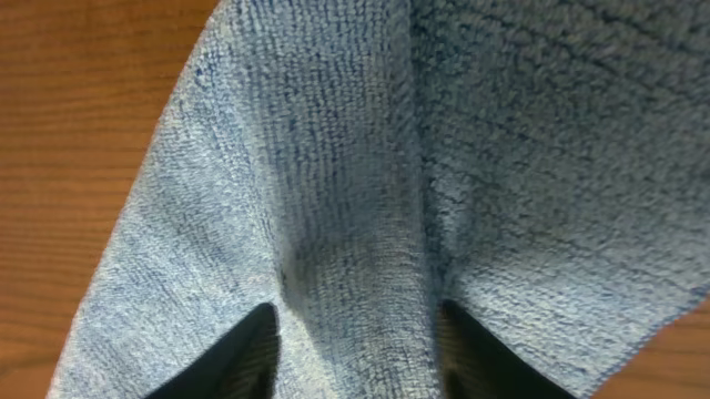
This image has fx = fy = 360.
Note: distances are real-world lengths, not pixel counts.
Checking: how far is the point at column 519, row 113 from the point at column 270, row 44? About 0.065 meters
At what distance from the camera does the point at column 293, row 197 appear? About 0.109 meters
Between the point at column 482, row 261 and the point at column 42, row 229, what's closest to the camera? The point at column 482, row 261
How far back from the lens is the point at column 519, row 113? About 0.088 meters
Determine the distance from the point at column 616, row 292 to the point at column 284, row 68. About 0.111 meters
